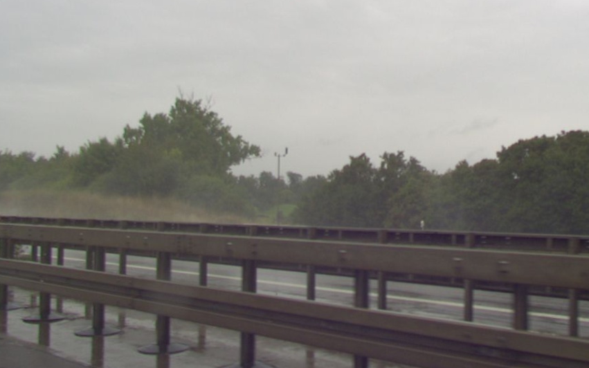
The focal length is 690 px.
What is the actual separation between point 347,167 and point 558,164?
40.9 ft

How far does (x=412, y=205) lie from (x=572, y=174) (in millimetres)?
8565

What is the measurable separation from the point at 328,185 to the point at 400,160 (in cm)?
428

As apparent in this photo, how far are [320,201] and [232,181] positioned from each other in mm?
32304

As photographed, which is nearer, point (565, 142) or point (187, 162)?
point (565, 142)

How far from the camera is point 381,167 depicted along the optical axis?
38181mm

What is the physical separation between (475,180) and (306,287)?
20431 millimetres

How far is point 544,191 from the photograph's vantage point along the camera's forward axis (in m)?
28.2

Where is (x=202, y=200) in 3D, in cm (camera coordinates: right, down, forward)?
(-781, 139, 6072)

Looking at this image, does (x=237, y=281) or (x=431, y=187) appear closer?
(x=237, y=281)

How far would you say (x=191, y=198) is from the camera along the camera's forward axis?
62509mm

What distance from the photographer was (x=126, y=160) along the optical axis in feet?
227

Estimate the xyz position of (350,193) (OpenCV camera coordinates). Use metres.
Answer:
(3.02, 0.49, 36.53)

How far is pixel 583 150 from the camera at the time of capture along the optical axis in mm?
28526

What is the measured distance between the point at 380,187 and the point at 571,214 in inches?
463

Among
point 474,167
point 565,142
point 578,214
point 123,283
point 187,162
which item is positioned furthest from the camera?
point 187,162

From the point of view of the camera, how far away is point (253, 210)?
60778mm

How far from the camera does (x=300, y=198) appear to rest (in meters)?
39.5

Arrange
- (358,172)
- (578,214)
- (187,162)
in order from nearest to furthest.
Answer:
(578,214) < (358,172) < (187,162)

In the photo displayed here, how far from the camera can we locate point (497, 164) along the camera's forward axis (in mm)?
31130

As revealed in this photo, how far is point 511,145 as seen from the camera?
3211 centimetres

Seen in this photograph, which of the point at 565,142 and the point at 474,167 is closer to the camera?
the point at 565,142

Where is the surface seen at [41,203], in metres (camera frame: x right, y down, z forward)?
(-24.21, 1.77, 69.45)
